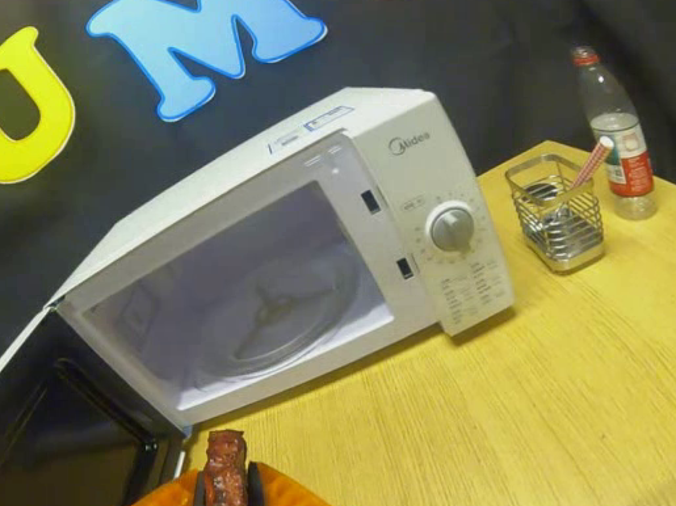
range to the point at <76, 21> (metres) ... 0.563
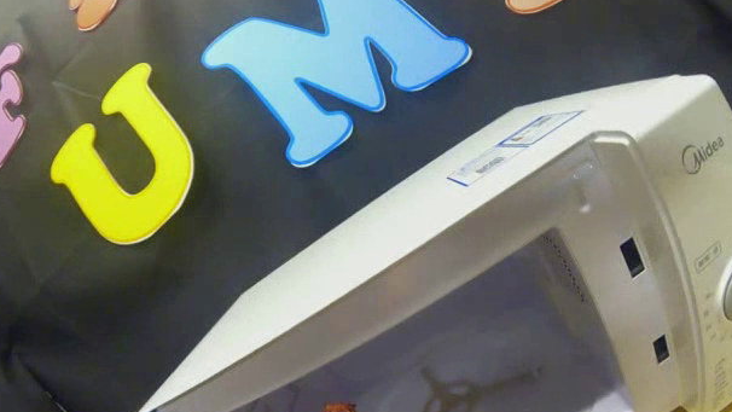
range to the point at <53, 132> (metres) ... 0.602
